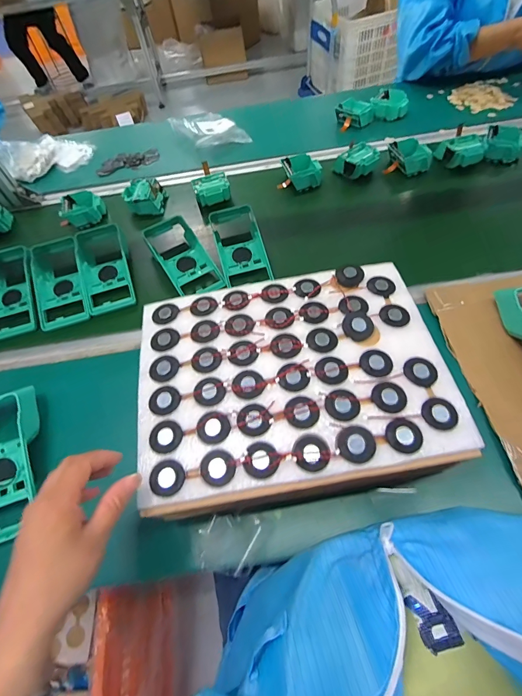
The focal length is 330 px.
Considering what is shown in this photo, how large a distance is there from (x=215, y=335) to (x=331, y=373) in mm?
141

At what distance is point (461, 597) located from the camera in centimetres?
21.0

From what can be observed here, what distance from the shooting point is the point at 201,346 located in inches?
15.21

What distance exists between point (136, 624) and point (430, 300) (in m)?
0.92

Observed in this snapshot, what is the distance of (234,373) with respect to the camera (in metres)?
0.36

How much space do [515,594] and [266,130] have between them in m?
1.08

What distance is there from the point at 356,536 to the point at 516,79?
1.29 metres

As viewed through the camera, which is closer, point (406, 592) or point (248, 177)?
point (406, 592)

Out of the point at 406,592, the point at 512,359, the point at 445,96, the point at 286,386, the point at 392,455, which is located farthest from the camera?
the point at 445,96

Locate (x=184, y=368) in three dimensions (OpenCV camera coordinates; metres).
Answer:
(-0.086, 0.023, 0.374)

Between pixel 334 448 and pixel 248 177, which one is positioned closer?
pixel 334 448

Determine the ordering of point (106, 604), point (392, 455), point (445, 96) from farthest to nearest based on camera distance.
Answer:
point (445, 96) → point (106, 604) → point (392, 455)

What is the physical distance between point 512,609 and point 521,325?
37.0cm

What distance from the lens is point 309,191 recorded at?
2.420ft

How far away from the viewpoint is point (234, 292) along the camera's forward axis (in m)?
0.42

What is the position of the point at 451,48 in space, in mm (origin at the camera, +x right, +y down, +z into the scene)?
(498, -782, 874)

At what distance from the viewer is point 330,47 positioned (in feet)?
6.95

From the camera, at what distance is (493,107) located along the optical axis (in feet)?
2.81

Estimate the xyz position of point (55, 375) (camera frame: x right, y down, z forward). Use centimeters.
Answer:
(-32.3, 4.4, 52.5)

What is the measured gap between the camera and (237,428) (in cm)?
33.3

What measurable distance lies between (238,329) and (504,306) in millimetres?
380

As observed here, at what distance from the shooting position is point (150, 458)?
0.33 metres

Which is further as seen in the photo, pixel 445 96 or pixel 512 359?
pixel 445 96
